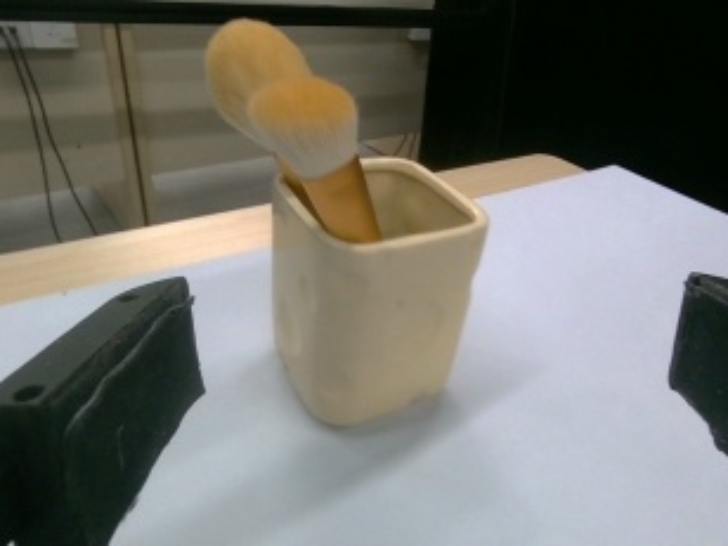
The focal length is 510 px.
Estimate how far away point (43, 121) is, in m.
1.167
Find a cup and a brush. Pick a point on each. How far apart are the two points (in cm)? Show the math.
Cup: at (369, 296), depth ≈ 20.6 cm
Brush: at (301, 112), depth ≈ 15.8 cm
Offset in the image plane ≈ 6.3 cm
Depth offset = 20.6 − 15.8 = 4.8 cm
Straight-line distance = √(offset in the image plane² + depth offset²) = √(6.3² + 4.8²) = 7.9 cm
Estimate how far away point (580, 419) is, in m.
0.279
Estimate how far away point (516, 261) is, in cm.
41.3
